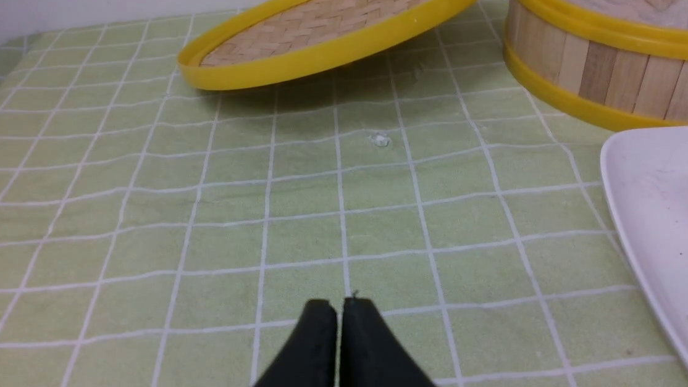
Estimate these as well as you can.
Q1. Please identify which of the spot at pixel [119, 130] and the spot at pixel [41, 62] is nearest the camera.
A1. the spot at pixel [119, 130]

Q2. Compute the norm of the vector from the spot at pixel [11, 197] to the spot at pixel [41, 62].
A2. 21.8 cm

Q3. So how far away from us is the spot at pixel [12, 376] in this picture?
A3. 27.1 cm

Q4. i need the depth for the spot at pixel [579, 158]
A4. 35.9 cm

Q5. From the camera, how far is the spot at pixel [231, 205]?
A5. 35.8 cm

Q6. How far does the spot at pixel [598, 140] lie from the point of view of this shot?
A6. 37.7 cm

